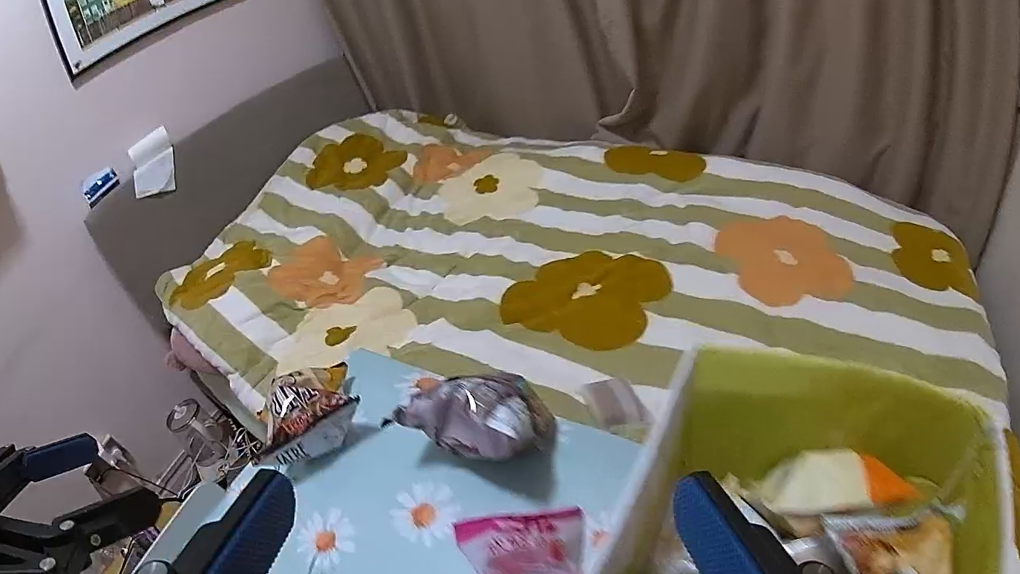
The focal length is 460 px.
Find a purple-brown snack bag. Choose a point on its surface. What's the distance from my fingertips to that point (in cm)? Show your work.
Where the fingertips would meet: at (487, 472), depth ≈ 12.9 cm
Purple-brown snack bag: at (481, 417), depth ≈ 33.5 cm
Ahead = object depth − fingertip depth = 33.5 − 12.9 = 20.6 cm
Right of the fingertips ≈ -0.3 cm
Down from the fingertips ≈ 1.6 cm
Straight-line distance = √(ahead² + right² + down²) = √(20.6² + (-0.3)² + 1.6²) = 20.7 cm
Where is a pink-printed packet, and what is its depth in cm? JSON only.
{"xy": [526, 558], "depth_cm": 28.3}
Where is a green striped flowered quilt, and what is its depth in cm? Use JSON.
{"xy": [432, 243], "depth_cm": 101.0}
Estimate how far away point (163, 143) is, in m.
0.99
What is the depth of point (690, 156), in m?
1.02
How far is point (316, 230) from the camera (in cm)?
106.3
